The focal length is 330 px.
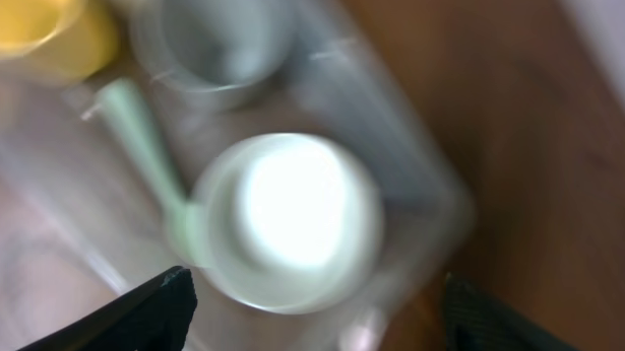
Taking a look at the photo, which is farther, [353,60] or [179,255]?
[353,60]

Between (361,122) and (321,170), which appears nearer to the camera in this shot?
(321,170)

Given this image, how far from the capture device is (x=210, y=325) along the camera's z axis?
0.905 ft

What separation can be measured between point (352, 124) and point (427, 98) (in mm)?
84

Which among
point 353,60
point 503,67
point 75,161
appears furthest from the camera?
point 503,67

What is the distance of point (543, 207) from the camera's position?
0.355 m

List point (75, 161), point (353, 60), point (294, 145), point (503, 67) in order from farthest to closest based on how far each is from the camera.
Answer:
point (503, 67) > point (353, 60) > point (75, 161) > point (294, 145)

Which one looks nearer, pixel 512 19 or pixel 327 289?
pixel 327 289

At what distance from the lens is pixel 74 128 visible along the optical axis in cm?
25.6

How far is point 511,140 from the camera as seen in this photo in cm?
34.7

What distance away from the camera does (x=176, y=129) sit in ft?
0.893

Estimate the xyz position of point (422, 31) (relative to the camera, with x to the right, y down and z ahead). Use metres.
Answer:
(0.109, -0.143, 0.327)

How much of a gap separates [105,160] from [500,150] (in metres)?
0.372

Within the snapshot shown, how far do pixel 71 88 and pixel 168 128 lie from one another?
7.7 cm

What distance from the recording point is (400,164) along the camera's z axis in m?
0.318

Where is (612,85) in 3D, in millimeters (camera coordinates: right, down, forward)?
(344, -103, 374)

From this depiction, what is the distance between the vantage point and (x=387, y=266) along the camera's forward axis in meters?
0.313

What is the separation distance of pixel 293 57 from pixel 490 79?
209 mm

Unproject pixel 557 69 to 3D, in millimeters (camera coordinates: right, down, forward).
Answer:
(272, -118, 363)

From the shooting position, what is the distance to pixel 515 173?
0.347 metres

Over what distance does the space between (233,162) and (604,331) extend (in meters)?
0.450

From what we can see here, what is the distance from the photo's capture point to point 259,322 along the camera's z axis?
28.5 centimetres

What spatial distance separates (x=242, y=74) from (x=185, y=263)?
16.7cm
